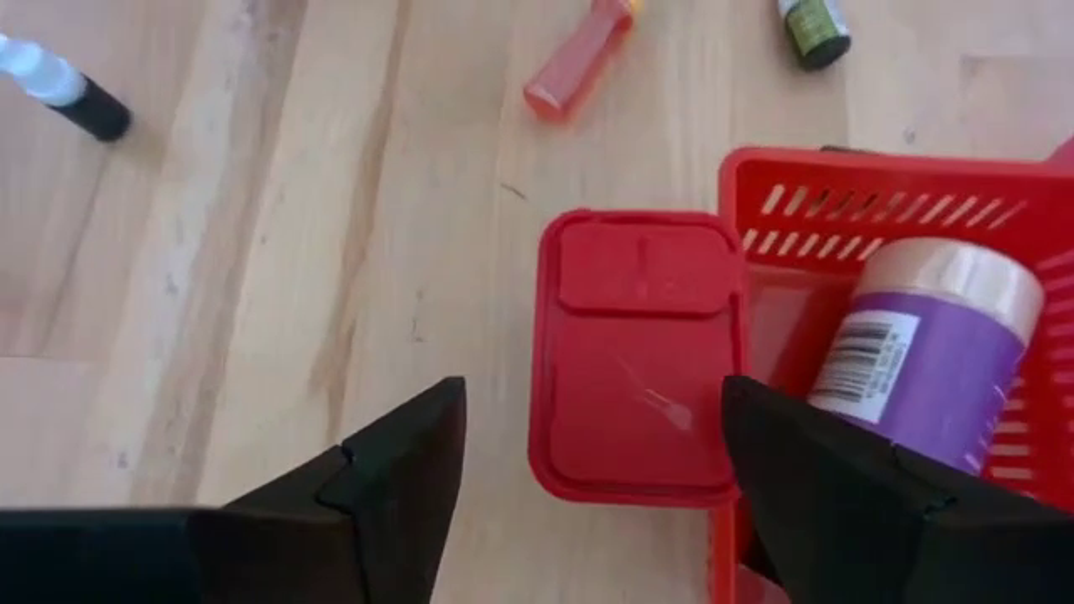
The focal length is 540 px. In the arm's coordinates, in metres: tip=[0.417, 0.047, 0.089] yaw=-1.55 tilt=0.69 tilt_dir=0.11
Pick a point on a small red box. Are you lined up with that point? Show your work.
Small red box: at (640, 329)
Where the gripper would land if it went straight down: (590, 400)
Offset right in the image ~ 0.011 m
Offset up in the image ~ 0.015 m
Image right, in the arm's axes = (cos(yaw), sin(yaw)) = (cos(-1.55), sin(-1.55)) = (0.021, -1.000)
Image up, in the arm's axes = (-sin(yaw), cos(yaw)) = (1.000, 0.021)
Move = offset right * image right + offset up * image up = 0.011 * (0.021, -1.000) + 0.015 * (1.000, 0.021) = (0.015, -0.011) m
Target = tip + move = (0.417, 0.047) + (0.015, -0.011) = (0.432, 0.036) m
Length of the move = sqrt(0.015**2 + (-0.011)**2) = 0.019 m
Lined up (within 0.02 m)? 0.019 < 0.02, so yes
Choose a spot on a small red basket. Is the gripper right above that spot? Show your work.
Small red basket: at (823, 203)
Where the gripper would land if it went straight down: (590, 400)
Offset right in the image ~ 0.073 m
Offset up in the image ~ 0.065 m
Image right, in the arm's axes = (cos(yaw), sin(yaw)) = (cos(-1.55), sin(-1.55)) = (0.021, -1.000)
Image up, in the arm's axes = (-sin(yaw), cos(yaw)) = (1.000, 0.021)
Move = offset right * image right + offset up * image up = 0.073 * (0.021, -1.000) + 0.065 * (1.000, 0.021) = (0.067, -0.072) m
Target = tip + move = (0.417, 0.047) + (0.067, -0.072) = (0.484, -0.025) m
Length of the move = sqrt(0.067**2 + (-0.072)**2) = 0.098 m
Lined up (within 0.02 m)? 0.098 >= 0.02, so no
